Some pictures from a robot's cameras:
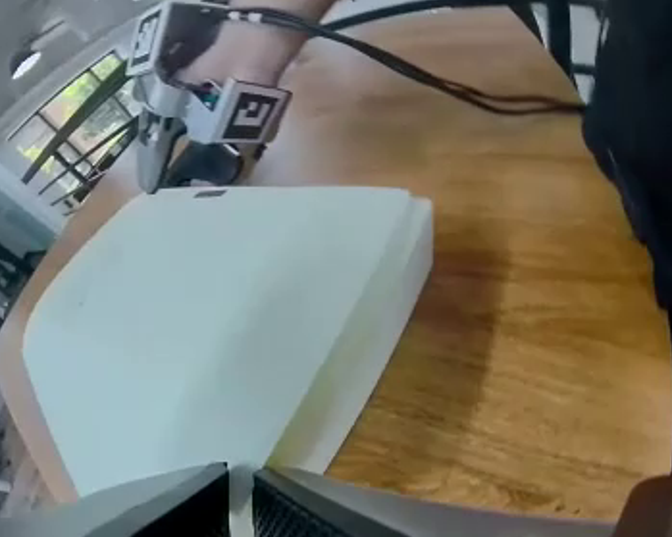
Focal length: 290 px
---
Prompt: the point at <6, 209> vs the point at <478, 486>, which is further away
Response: The point at <6, 209>

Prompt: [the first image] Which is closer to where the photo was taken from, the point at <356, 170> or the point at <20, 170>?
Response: The point at <356, 170>

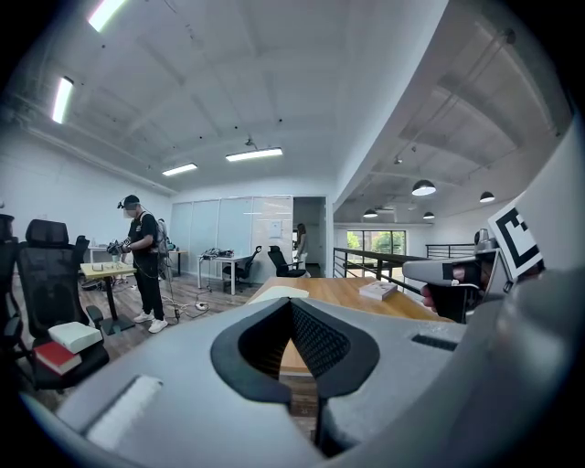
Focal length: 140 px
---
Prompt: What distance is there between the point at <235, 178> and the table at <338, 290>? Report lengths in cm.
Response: About 411.1 centimeters

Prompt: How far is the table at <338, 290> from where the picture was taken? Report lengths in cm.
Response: About 91.0 centimeters

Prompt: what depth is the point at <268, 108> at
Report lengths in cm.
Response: About 221.8 centimeters

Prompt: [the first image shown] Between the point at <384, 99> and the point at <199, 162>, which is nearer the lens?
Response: The point at <199, 162>

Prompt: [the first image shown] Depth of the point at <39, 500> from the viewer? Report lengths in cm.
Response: About 70.4 centimeters

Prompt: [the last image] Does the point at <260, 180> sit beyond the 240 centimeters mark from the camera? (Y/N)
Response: Y

